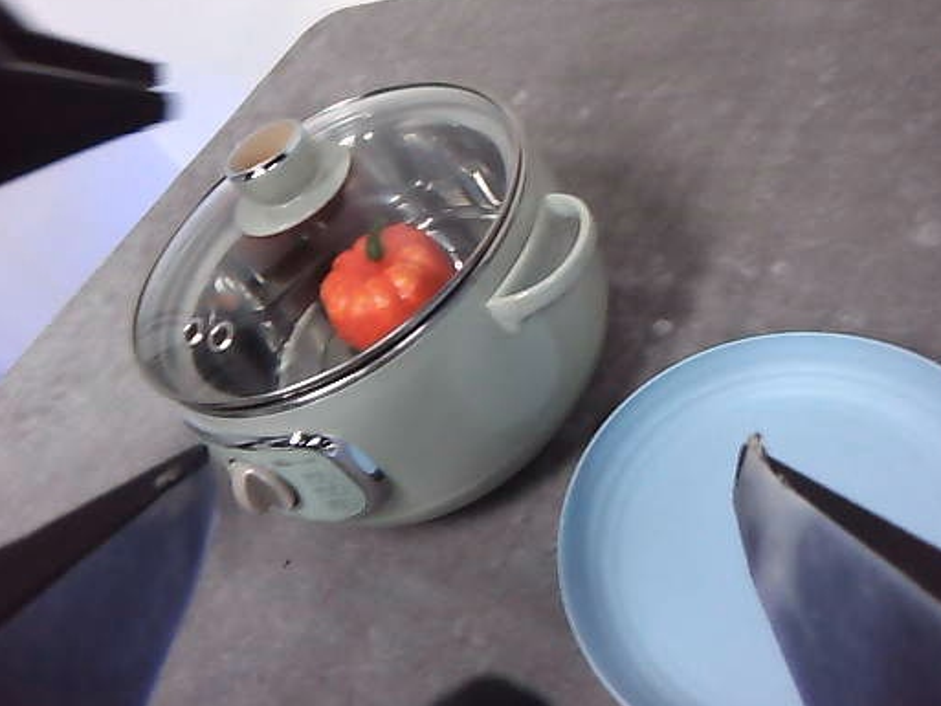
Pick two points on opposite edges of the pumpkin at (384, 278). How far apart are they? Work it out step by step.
Physical size ~ 7.4 cm
Opposite edges: (331, 321), (432, 240)
Size in the image = sqrt((432 - 331)**2 + (321 - 240)**2) = 129 px
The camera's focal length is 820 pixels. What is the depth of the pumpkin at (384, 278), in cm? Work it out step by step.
Depth = focal length * physical size / size in the image = 820 * 7.4 / 129 = 47.0 cm
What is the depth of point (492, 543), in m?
0.439
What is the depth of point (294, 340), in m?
0.533
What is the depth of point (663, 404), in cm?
42.3
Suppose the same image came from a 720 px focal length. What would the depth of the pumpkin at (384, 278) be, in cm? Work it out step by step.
Depth = focal length * physical size / size in the image = 720 * 7.4 / 129 = 41.3 cm
